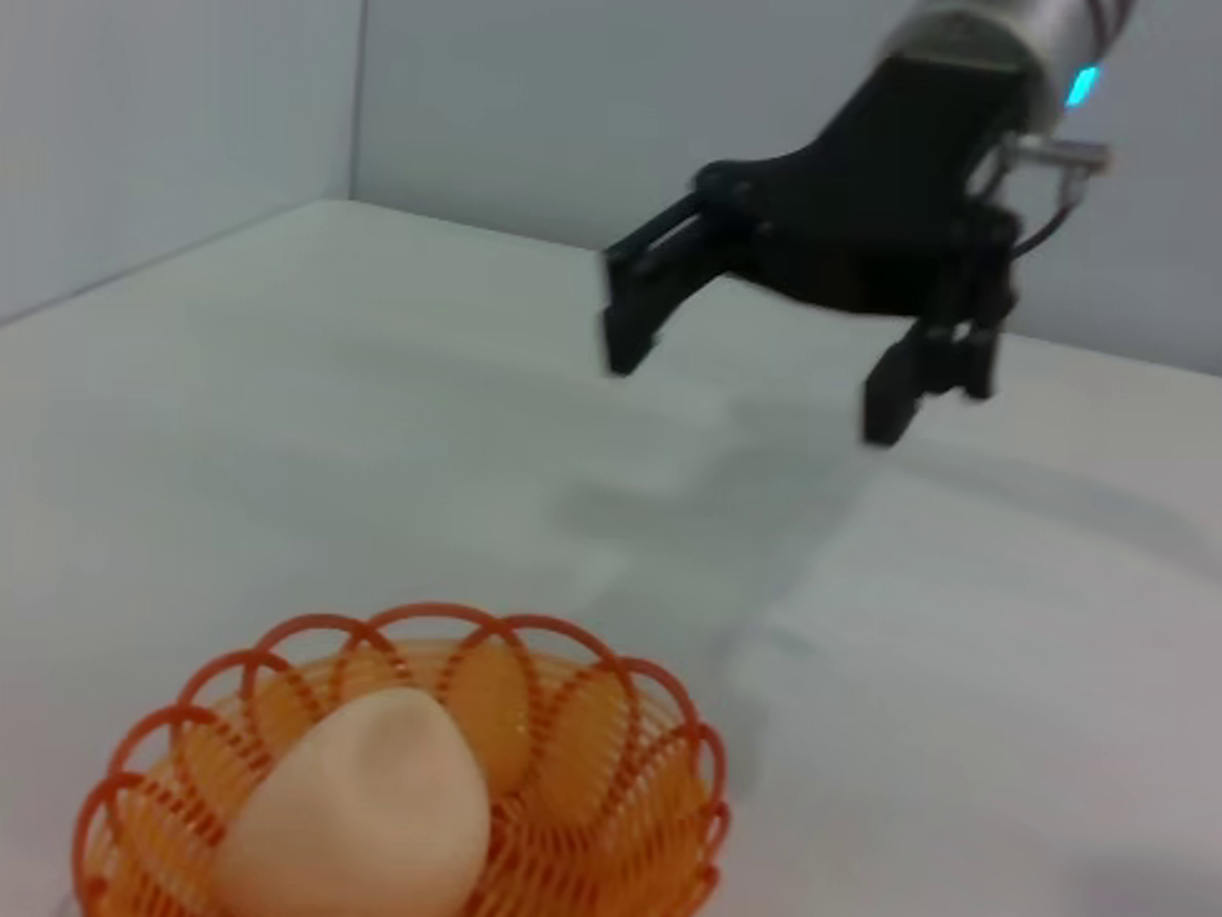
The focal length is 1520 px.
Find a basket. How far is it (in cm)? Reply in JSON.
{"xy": [594, 750], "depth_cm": 38.6}
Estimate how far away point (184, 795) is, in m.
0.342
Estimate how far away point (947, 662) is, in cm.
49.8
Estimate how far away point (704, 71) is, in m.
0.840
